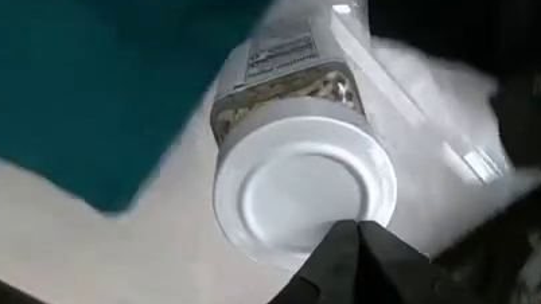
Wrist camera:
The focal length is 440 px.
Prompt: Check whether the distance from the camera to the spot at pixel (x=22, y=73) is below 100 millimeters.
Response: no

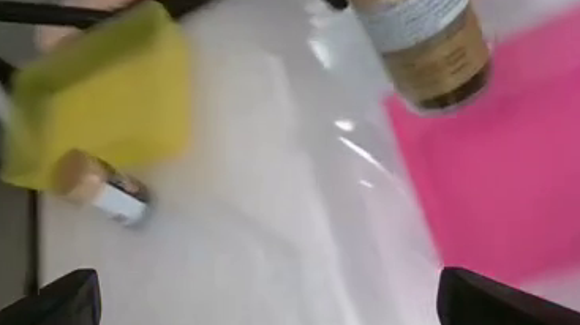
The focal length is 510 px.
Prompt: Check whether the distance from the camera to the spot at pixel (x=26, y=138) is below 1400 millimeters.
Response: yes

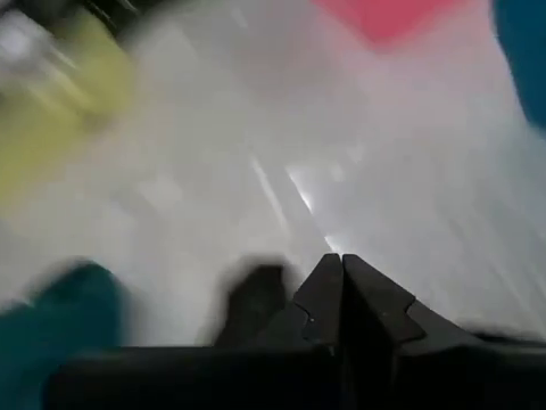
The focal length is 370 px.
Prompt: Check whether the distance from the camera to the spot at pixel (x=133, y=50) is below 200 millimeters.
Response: no

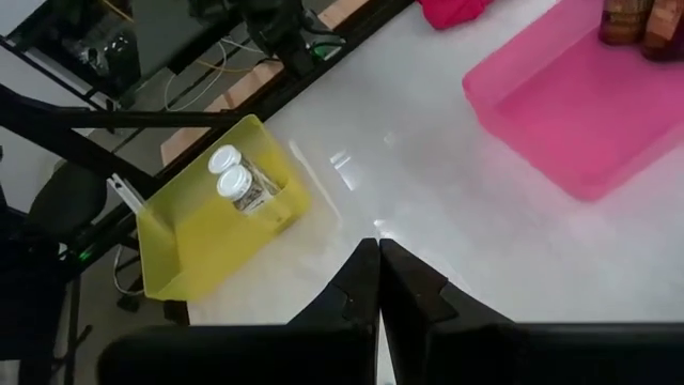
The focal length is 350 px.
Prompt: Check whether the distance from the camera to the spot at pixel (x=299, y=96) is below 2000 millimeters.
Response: yes

